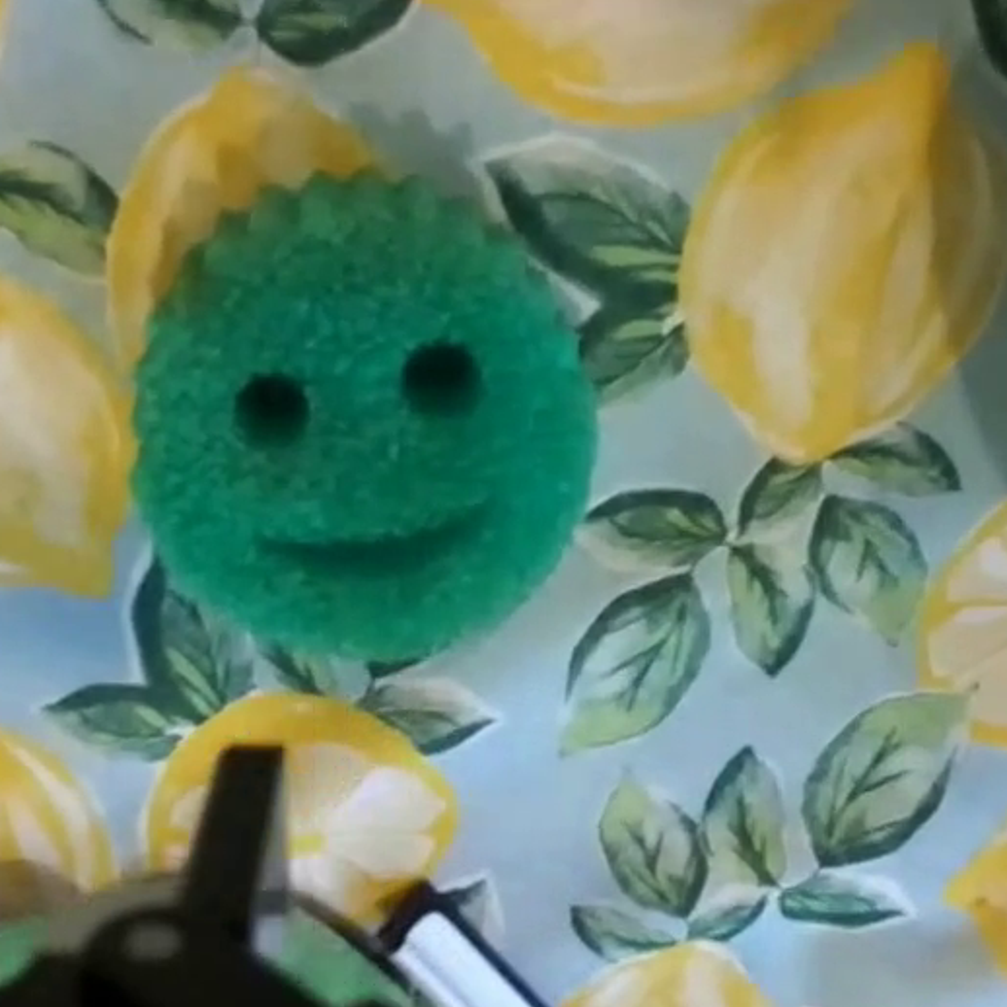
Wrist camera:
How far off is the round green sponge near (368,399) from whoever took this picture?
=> About 281mm.
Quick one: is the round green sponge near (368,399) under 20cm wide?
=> yes
